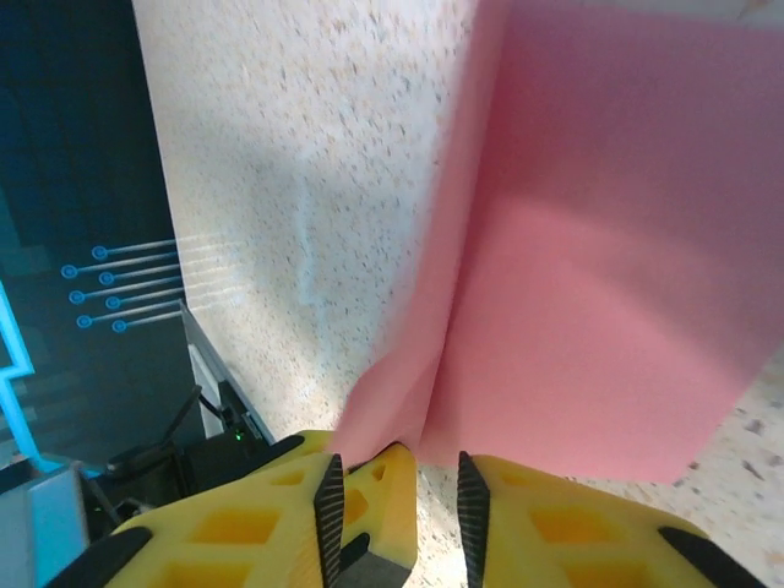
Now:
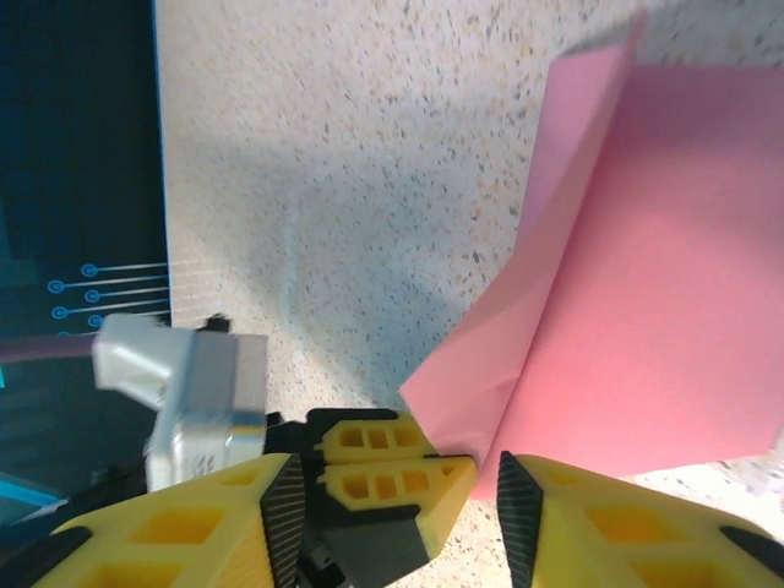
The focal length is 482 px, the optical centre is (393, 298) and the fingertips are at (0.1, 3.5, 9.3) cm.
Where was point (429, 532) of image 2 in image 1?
[392, 550]
